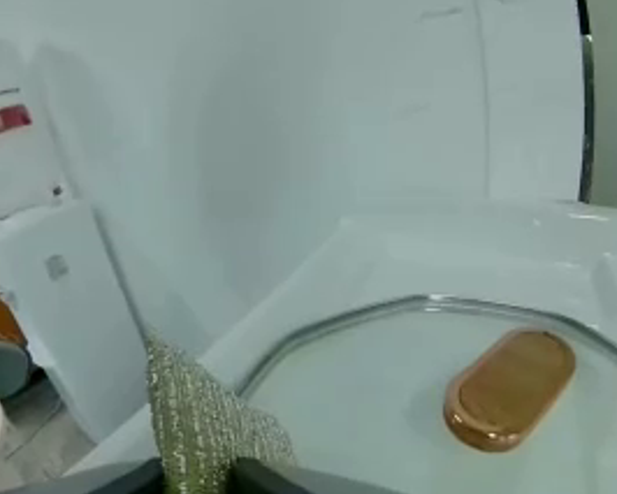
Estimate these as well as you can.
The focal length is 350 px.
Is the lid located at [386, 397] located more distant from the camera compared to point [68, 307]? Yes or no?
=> No
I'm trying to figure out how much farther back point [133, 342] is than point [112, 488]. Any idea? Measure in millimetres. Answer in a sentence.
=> My estimate is 912 millimeters.
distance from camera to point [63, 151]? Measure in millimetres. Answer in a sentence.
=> It's about 853 millimeters away.
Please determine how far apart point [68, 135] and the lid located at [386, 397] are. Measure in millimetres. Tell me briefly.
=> Close to 997 millimeters.
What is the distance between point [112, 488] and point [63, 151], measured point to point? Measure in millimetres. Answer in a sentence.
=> It's about 1086 millimeters.
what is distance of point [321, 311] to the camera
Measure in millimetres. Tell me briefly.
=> Approximately 306 millimeters.
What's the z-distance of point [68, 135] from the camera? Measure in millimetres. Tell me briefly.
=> Approximately 800 millimeters.
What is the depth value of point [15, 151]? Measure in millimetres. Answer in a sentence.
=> That's 675 millimeters.
